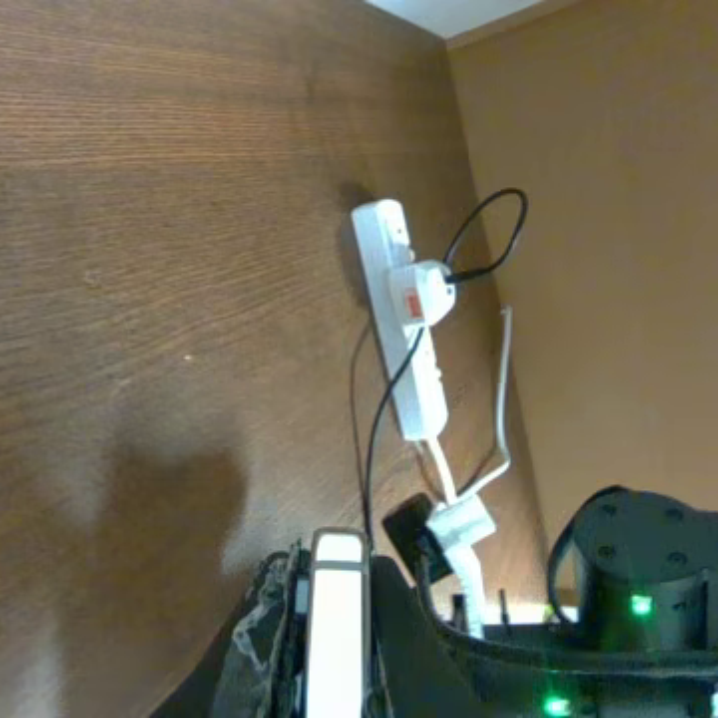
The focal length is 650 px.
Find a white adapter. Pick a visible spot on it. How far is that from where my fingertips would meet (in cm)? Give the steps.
Where the fingertips would meet: pixel (335, 589), depth ≈ 9.5 cm
White adapter: pixel (409, 290), depth ≈ 51.1 cm
Ahead = object depth − fingertip depth = 51.1 − 9.5 = 41.6 cm
Right of the fingertips ≈ 5.4 cm
Down from the fingertips ≈ -8.9 cm
Straight-line distance = √(ahead² + right² + down²) = √(41.6² + 5.4² + (-8.9)²) = 42.9 cm
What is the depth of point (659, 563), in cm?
26.4
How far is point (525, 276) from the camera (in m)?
0.89
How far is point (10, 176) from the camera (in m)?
0.26
